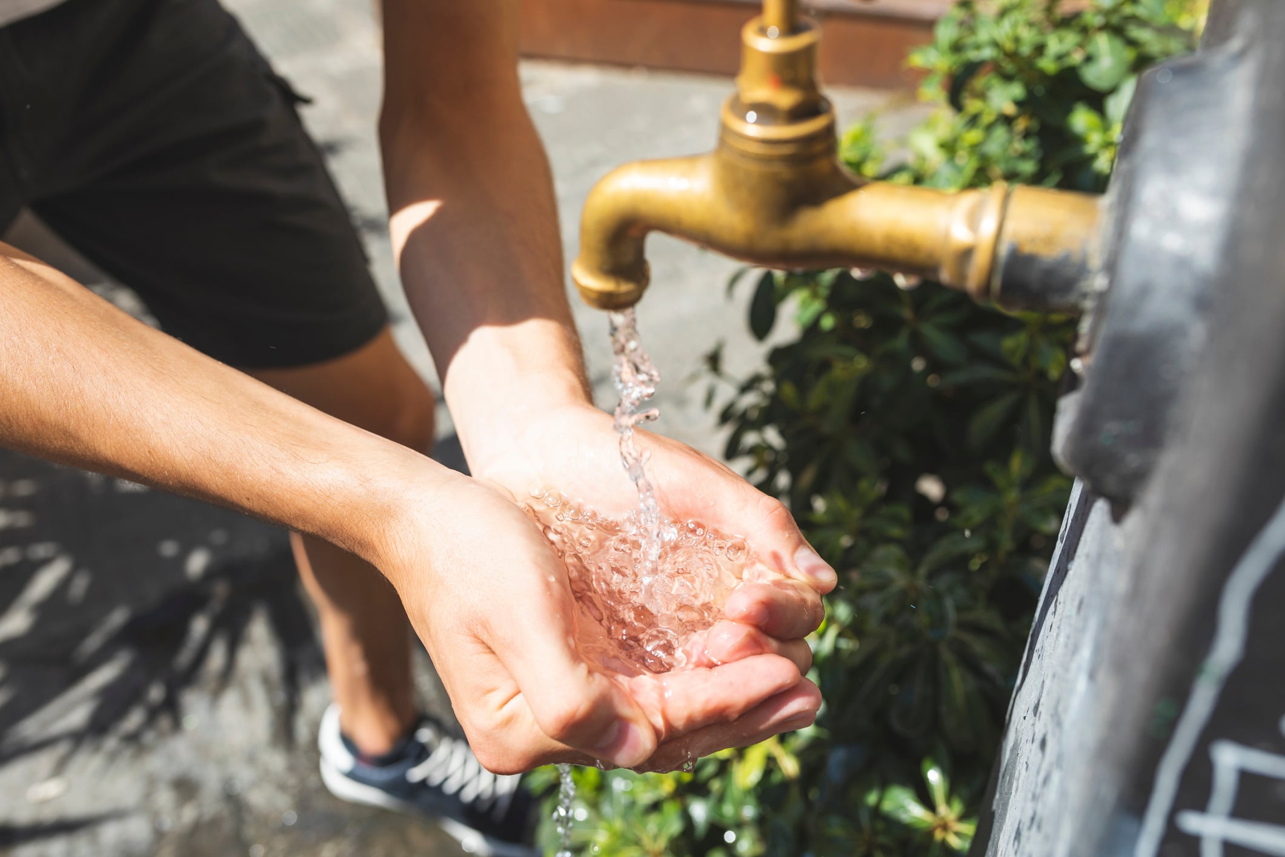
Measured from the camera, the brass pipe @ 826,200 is 45 centimetres away.
